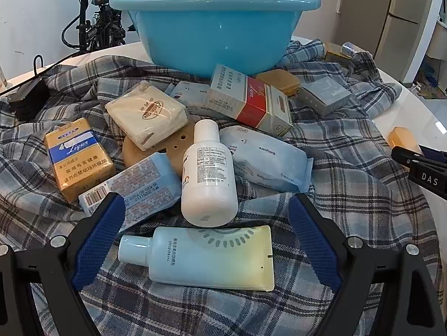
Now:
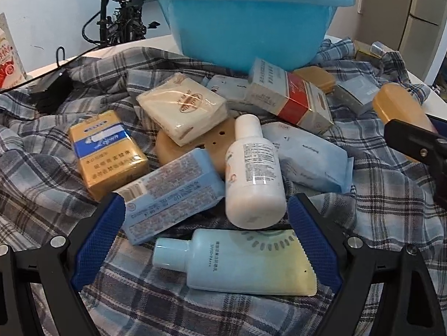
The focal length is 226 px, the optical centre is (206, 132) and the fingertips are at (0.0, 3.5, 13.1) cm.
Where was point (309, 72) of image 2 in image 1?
[272, 75]
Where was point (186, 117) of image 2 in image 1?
[147, 123]
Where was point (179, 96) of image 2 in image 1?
[142, 103]
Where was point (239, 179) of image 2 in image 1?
[191, 180]
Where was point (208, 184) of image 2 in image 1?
[165, 185]
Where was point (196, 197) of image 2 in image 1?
[155, 197]
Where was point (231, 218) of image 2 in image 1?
[186, 217]
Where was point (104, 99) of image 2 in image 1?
[78, 107]
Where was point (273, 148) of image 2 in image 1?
[226, 151]
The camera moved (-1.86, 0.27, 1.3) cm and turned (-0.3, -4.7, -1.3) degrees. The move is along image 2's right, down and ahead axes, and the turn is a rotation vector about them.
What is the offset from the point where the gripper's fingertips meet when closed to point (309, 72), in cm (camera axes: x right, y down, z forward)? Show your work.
Same point in image 1: (272, 75)
Lens distortion: too large to triangulate
Estimated depth ≈ 24.9 cm
Right of the camera ≈ 12.6 cm
Down from the camera ≈ -7.3 cm
Offset = (right, down, depth) - fingertips = (12.6, -7.3, 24.9) - (0.0, 3.5, 13.1) = (12.6, -10.8, 11.8) cm
Between the fingers? no
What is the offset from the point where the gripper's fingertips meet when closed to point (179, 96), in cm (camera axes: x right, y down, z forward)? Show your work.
Same point in image 1: (142, 103)
Lens distortion: too large to triangulate
Estimated depth ≈ 19.8 cm
Right of the camera = (x - centre x) * depth / focal length = (179 - 206) * 19.8 / 226 = -2.4 cm
Down from the camera = (y - centre y) * depth / focal length = (96 - 132) * 19.8 / 226 = -3.2 cm
Offset = (right, down, depth) - fingertips = (-2.4, -3.2, 19.8) - (0.0, 3.5, 13.1) = (-2.4, -6.7, 6.7) cm
Between the fingers? no
